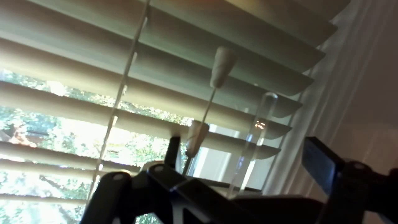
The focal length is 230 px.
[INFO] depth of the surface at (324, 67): 173 mm
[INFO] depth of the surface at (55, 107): 126 mm
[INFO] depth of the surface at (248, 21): 145 mm
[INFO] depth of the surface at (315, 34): 163 mm
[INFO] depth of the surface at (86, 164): 140 mm
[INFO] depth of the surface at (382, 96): 178 mm
